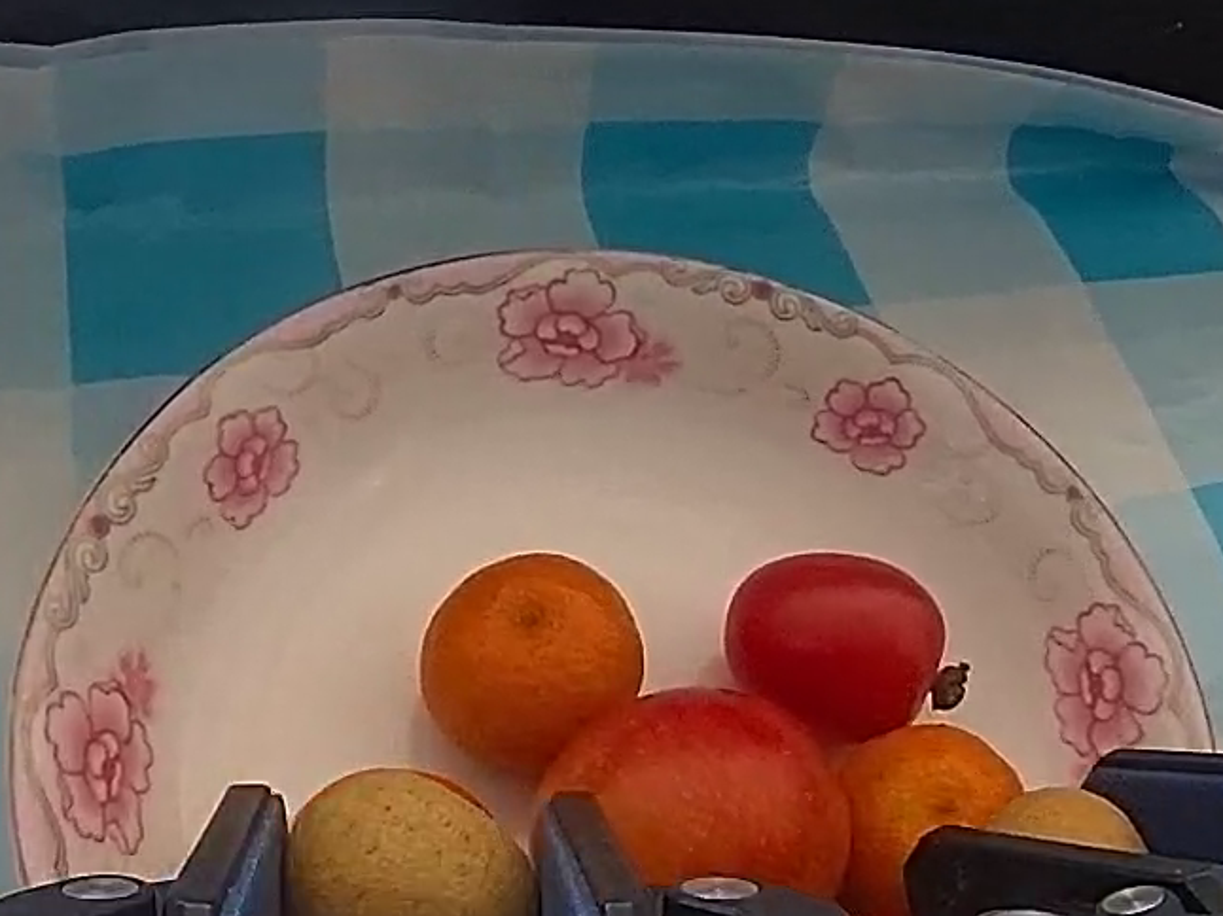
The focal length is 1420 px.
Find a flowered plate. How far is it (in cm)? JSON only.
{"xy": [245, 581], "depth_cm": 22.9}
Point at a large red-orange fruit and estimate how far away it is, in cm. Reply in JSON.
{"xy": [697, 778], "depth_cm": 18.2}
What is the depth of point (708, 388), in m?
0.255
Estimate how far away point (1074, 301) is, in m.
0.299
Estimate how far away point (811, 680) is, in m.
0.211
